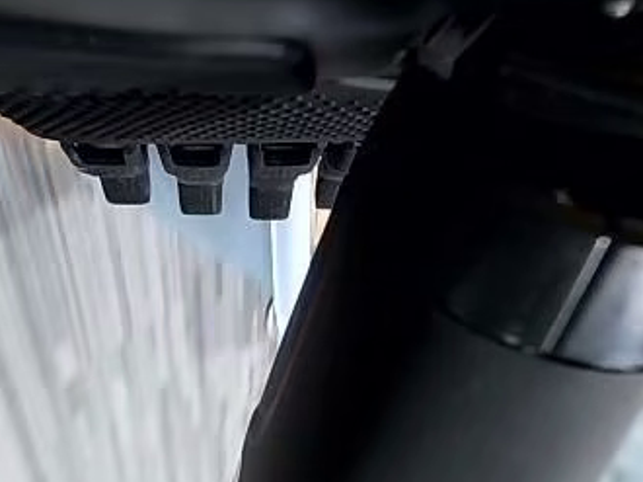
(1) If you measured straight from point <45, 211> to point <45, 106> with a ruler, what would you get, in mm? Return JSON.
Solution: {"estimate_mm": 814}
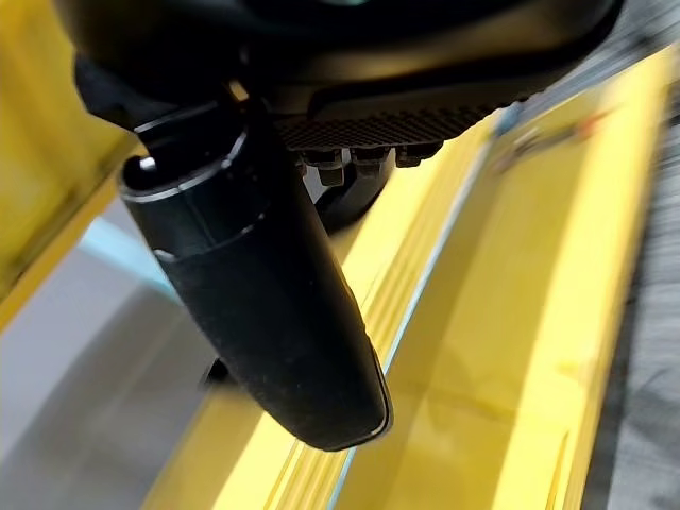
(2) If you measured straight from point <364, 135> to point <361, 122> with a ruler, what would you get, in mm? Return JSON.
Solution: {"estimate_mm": 7}
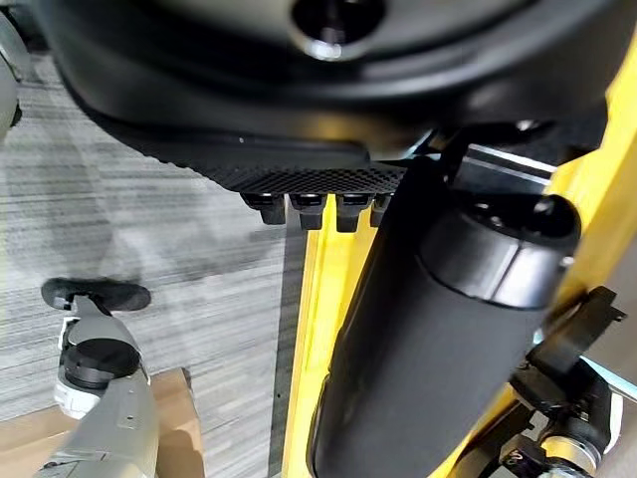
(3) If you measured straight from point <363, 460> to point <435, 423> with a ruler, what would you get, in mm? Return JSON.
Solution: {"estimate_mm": 23}
